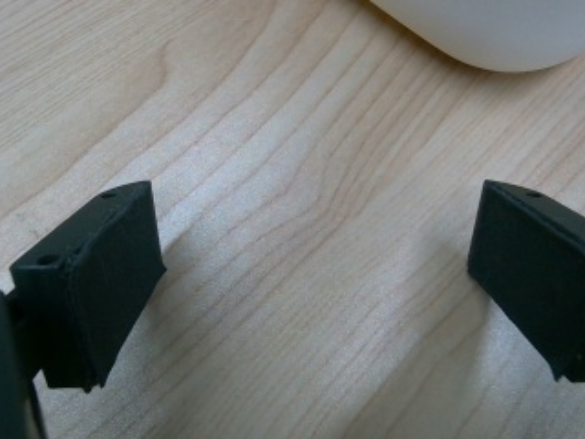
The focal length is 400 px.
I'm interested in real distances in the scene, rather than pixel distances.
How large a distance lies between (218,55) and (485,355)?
117 millimetres

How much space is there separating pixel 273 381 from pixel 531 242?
2.44 inches

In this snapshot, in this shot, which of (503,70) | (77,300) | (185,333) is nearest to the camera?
(77,300)

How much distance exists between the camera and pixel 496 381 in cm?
9.2

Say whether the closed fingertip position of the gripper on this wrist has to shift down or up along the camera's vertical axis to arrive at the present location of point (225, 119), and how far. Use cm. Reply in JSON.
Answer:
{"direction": "up", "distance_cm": 2.6}

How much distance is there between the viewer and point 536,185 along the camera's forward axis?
0.374 ft

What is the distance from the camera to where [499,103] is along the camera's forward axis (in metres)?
0.126

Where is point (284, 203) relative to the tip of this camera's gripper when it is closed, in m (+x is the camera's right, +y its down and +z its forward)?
(-0.007, 0.000, 0.002)

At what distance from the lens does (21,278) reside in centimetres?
6.1

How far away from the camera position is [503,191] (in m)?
0.083

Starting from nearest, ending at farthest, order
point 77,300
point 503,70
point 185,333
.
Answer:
1. point 77,300
2. point 185,333
3. point 503,70

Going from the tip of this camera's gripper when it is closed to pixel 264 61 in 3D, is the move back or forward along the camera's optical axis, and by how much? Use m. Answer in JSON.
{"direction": "forward", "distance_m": 0.022}

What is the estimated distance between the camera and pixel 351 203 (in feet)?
0.361

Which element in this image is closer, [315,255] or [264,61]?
[315,255]

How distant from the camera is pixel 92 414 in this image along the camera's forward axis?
0.289 feet

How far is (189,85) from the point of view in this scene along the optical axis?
12.5 centimetres

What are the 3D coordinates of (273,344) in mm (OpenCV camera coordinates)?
(-5, 30, 95)

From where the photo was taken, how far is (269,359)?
0.094 metres

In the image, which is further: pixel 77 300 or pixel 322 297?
pixel 322 297

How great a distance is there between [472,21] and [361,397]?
4.07 inches

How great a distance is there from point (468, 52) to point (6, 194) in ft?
0.457

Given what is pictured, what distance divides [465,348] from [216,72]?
0.108m

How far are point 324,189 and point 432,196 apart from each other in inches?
1.20

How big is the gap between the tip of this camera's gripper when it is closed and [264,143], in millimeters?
24

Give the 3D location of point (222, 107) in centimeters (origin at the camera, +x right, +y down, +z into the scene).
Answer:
(-2.2, -3.5, 12.2)

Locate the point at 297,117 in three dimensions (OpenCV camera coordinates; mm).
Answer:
(1, -31, 121)

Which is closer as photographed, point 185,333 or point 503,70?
point 185,333
